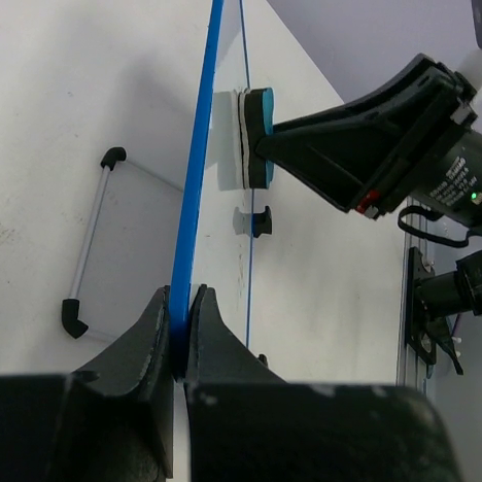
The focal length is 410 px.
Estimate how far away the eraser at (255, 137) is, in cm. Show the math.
Actual size ≈ 7.3 cm
Edge pixels: (255, 89), (255, 188)
Size in the image = 188 - 89 = 99 px
Distance = focal length × actual size / size in the image = 410 × 7.3 / 99 = 30.2 cm
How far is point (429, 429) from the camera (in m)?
0.030
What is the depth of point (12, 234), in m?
0.256
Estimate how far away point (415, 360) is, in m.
0.553
